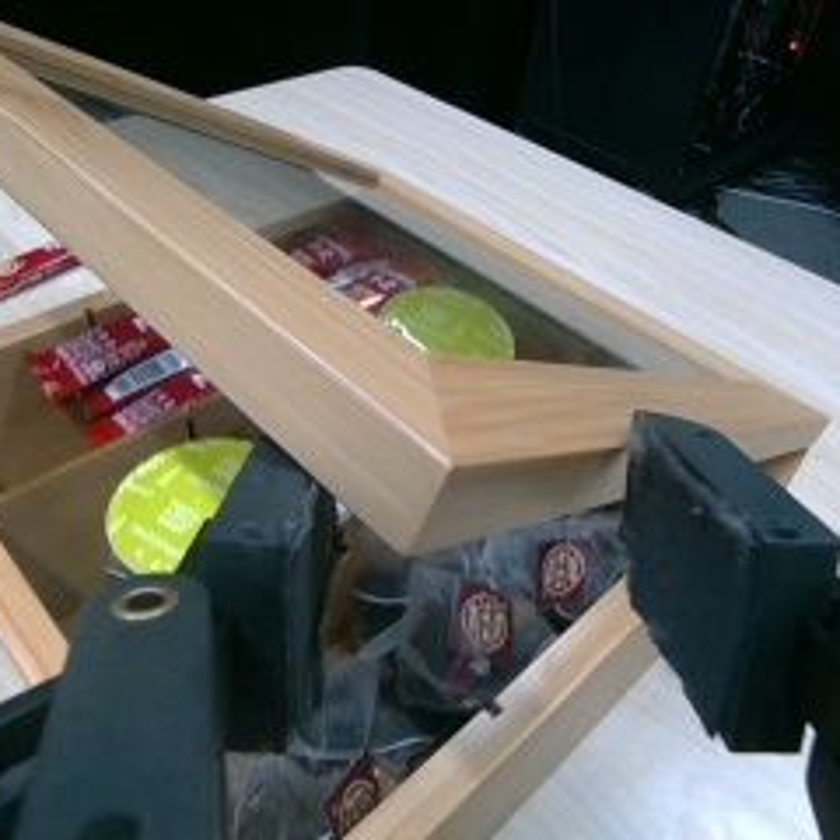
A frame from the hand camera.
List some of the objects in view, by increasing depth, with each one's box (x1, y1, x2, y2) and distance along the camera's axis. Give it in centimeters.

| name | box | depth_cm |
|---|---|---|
| green round lid | [105, 438, 252, 574] | 21.0 |
| red snack packet | [84, 368, 217, 448] | 26.6 |
| red snack packet | [80, 346, 192, 420] | 26.8 |
| red snack packet | [24, 315, 168, 402] | 28.0 |

